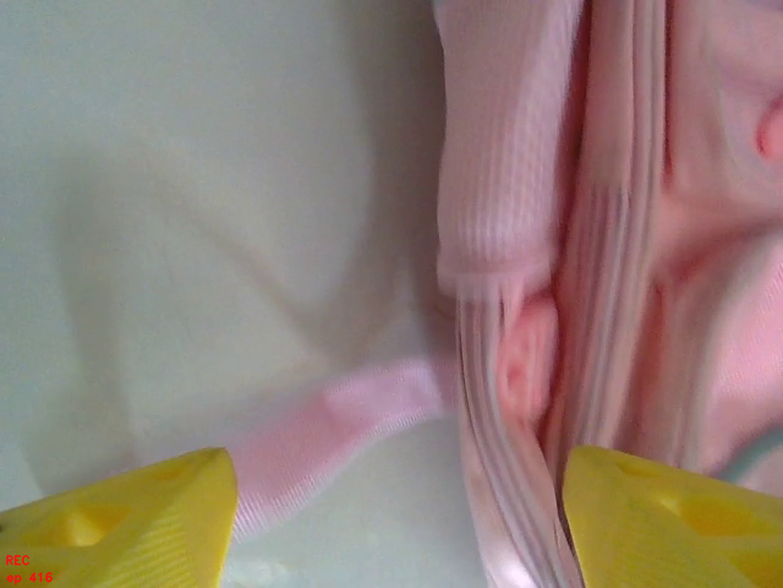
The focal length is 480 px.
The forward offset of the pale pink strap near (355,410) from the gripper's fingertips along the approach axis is 7.0 cm.
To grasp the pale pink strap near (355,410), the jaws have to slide left.
